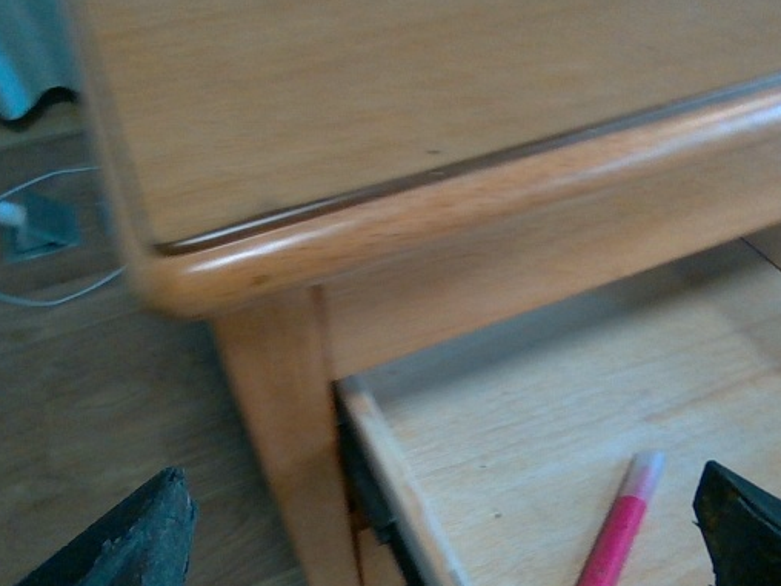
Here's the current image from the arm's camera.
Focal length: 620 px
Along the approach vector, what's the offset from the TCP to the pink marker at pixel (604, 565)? About 14.4 centimetres along the axis.
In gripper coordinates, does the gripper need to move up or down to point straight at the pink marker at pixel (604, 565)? Move down.
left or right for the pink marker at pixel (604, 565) From what I can see, right.
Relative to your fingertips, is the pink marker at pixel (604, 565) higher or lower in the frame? The pink marker at pixel (604, 565) is lower in the frame.
